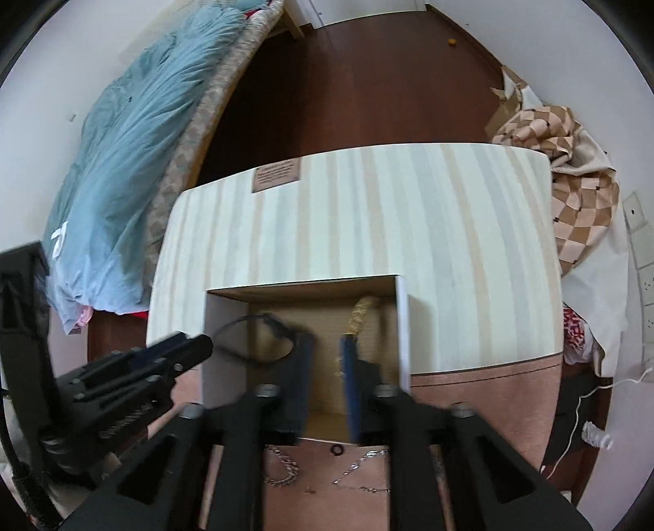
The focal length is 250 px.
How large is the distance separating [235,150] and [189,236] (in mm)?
930

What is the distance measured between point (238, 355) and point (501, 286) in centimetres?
27.6

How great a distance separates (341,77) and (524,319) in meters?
1.313

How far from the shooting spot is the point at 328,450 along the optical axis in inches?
8.38

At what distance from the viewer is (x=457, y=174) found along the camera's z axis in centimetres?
23.3

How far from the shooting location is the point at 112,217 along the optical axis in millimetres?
322

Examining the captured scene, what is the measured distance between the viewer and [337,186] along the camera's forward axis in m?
0.280

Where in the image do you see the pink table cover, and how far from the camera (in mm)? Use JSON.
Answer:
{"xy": [491, 392], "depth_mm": 176}

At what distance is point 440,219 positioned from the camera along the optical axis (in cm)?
23.0

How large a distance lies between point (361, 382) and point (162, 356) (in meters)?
0.128

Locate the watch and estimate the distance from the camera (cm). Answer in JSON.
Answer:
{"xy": [261, 339], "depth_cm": 26.4}

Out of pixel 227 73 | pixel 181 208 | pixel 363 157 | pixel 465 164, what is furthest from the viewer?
pixel 227 73

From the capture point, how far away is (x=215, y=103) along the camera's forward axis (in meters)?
0.543

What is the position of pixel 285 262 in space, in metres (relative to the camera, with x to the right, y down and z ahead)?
(-0.044, -0.018, 0.279)

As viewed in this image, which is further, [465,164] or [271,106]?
[271,106]

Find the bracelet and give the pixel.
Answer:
(359, 317)

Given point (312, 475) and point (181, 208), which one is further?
point (181, 208)

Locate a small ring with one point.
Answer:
(337, 450)

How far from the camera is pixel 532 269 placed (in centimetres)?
18.5

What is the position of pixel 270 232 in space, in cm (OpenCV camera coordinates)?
(-6.6, -5.5, 29.7)

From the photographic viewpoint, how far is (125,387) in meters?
0.093
